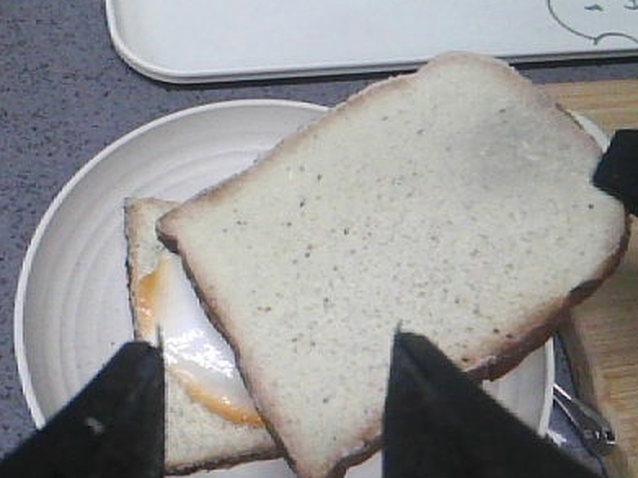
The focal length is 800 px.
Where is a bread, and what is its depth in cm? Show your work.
Pixel: (436, 209)
Opposite edges: (238, 360), (591, 140)
Apparent size = √((591 - 238)² + (360 - 140)²) = 416 px
Physical size ≈ 13.4 cm
Depth = focal length × physical size / apparent size = 800 × 13.4 / 416 = 25.8 cm
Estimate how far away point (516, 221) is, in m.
0.258
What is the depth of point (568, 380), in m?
0.320
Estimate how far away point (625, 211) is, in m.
0.253
